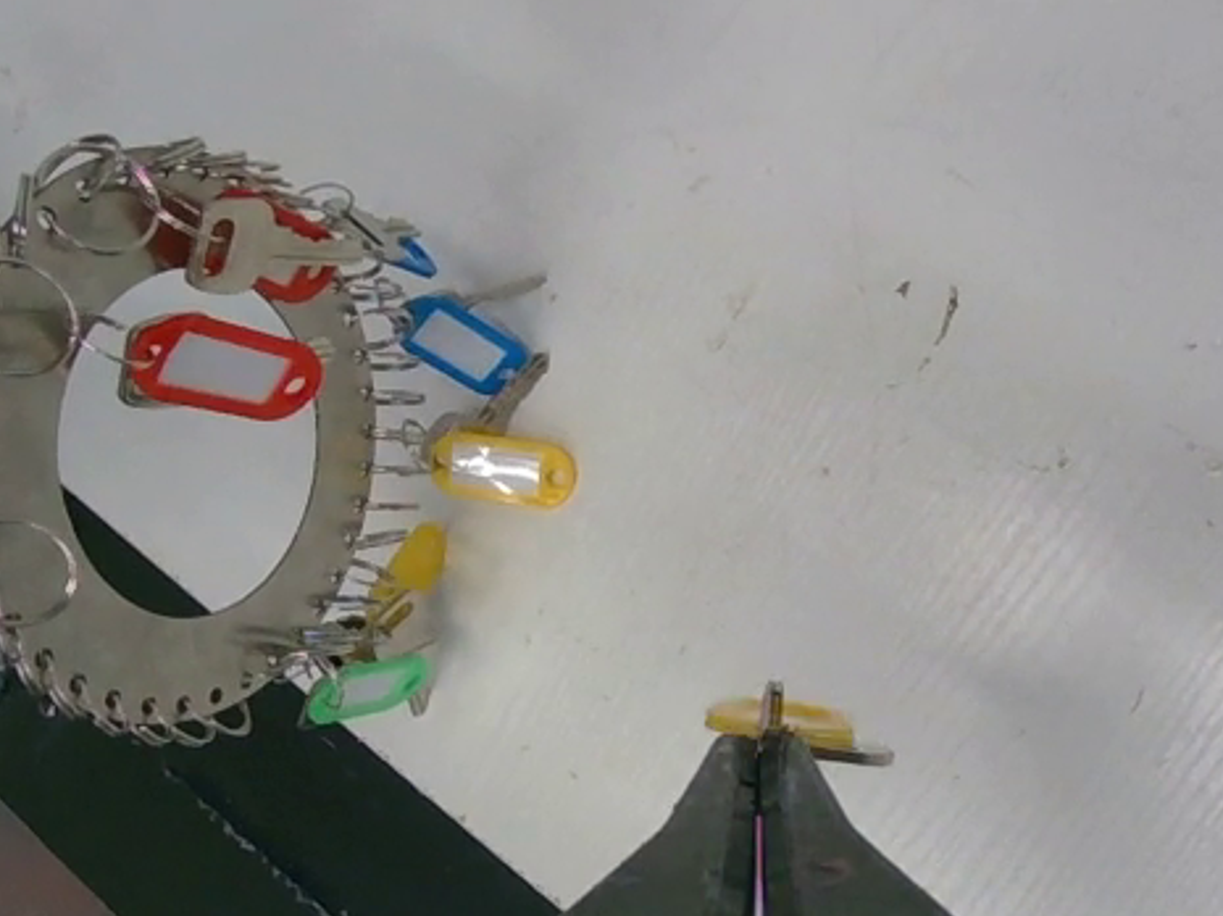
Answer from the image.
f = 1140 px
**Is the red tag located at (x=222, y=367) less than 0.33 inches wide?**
no

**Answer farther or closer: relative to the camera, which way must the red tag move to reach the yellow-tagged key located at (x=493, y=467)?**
farther

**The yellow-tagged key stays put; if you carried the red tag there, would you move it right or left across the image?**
right

